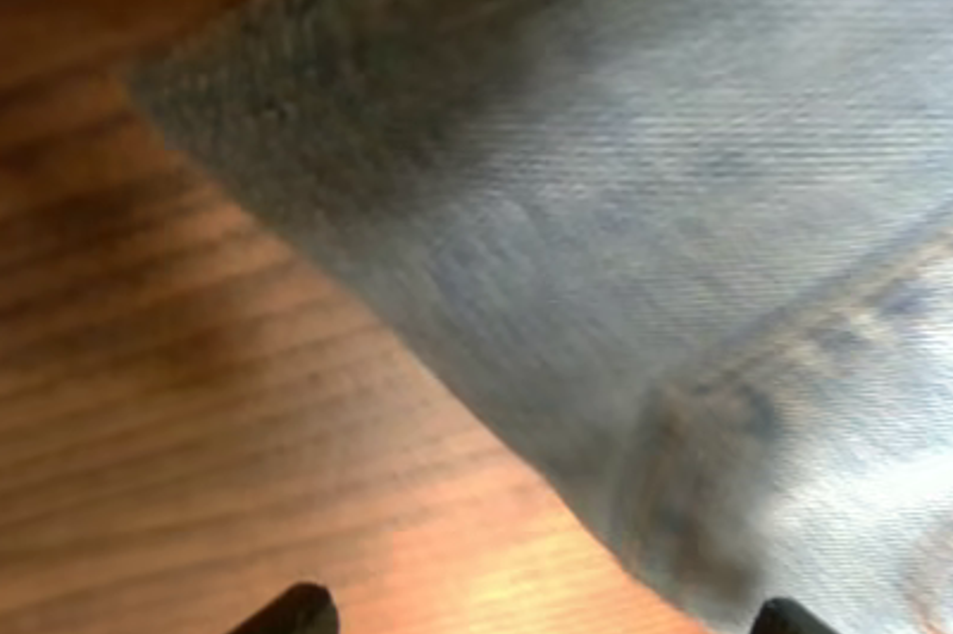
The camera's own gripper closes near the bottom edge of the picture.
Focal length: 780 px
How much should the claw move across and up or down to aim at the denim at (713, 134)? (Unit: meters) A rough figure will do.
right: 0.02 metres, then up: 0.05 metres
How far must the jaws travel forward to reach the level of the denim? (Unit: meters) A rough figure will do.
0.04 metres
